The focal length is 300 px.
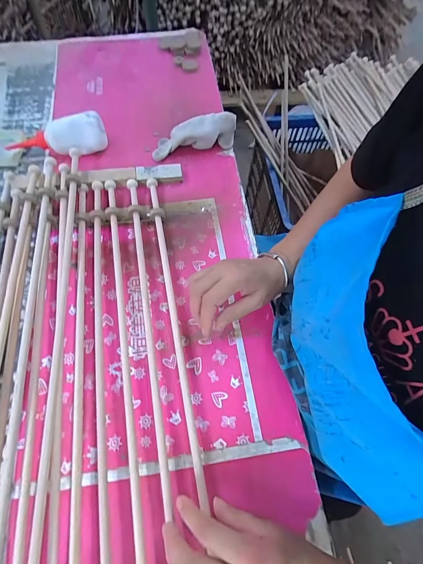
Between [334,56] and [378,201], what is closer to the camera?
[378,201]

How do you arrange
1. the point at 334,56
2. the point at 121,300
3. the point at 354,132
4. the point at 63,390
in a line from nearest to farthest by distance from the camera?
the point at 63,390, the point at 121,300, the point at 354,132, the point at 334,56

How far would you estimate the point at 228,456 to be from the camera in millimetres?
360

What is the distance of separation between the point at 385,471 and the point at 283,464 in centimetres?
15.6

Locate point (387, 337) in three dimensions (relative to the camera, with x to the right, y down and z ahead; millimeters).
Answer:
(131, 41, 220)

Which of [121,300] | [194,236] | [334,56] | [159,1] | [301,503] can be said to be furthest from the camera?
[334,56]

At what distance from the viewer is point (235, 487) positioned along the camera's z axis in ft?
1.136

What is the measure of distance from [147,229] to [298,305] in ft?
1.017

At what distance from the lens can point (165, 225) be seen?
1.637ft

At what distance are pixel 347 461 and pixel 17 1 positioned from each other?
1.582m

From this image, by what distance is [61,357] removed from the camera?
407 mm

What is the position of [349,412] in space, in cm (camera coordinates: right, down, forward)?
(11.1, 10.6, 23.9)

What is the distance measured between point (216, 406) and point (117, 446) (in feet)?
0.430

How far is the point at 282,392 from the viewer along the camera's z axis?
39.6cm

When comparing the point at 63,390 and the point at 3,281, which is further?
the point at 3,281

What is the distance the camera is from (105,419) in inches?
14.77

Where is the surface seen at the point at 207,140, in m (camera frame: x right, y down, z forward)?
(-0.007, -0.265, 0.553)

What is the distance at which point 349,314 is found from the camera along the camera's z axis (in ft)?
0.672

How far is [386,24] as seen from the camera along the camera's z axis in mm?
1261

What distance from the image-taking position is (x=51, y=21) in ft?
4.552

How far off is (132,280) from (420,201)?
1.230ft

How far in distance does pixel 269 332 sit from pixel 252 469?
17.1 cm

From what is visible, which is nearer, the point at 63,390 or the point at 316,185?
the point at 63,390
